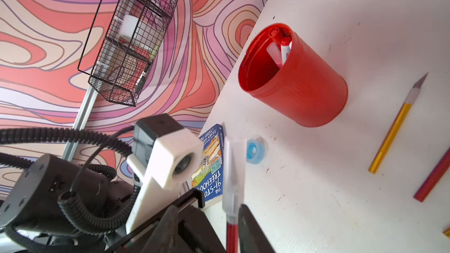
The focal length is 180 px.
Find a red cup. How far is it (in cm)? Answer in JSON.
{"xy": [308, 97], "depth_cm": 26.4}
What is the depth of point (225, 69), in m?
0.696
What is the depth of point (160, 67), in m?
0.619
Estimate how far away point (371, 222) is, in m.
0.227
